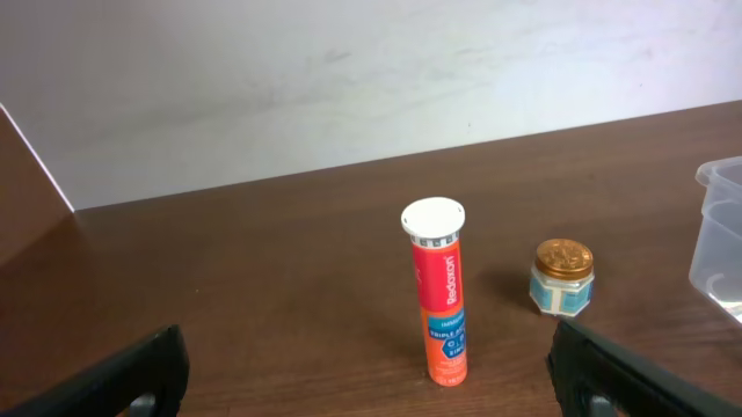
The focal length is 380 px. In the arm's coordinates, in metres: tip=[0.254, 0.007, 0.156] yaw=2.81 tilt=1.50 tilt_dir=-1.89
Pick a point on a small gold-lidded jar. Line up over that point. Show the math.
Small gold-lidded jar: at (562, 276)
Going straight down, the gripper lands: below the picture
Offset right in the picture ≈ 0.121 m
Offset up in the picture ≈ 0.146 m
Picture right, in the arm's axes = (cos(yaw), sin(yaw)) = (cos(2.81), sin(2.81)) = (-0.946, 0.326)
Picture up, in the arm's axes = (-sin(yaw), cos(yaw)) = (-0.326, -0.946)
Move = offset right × picture right + offset up × picture up = 0.121 × (-0.946, 0.326) + 0.146 × (-0.326, -0.946) = (-0.162, -0.099) m
New position = tip + move = (0.254, 0.007) + (-0.162, -0.099) = (0.092, -0.092) m
Length of the move = √((-0.162)² + (-0.099)²) = 0.190 m
Lined up before the move (within 0.02 m)? 0.190 ≥ 0.02, so no
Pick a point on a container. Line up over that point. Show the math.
Container: at (434, 214)
Going straight down, the gripper lands: below the picture
Offset right in the picture ≈ 0.029 m
Offset up in the picture ≈ 0.107 m
Picture right, in the arm's axes = (cos(yaw), sin(yaw)) = (cos(2.81), sin(2.81)) = (-0.946, 0.326)
Picture up, in the arm's axes = (-sin(yaw), cos(yaw)) = (-0.326, -0.946)
Move = offset right × picture right + offset up × picture up = 0.029 × (-0.946, 0.326) + 0.107 × (-0.326, -0.946) = (-0.062, -0.092) m
New position = tip + move = (0.254, 0.007) + (-0.062, -0.092) = (0.192, -0.085) m
Length of the move = √((-0.062)² + (-0.092)²) = 0.111 m
Lined up before the move (within 0.02 m)? 0.111 ≥ 0.02, so no
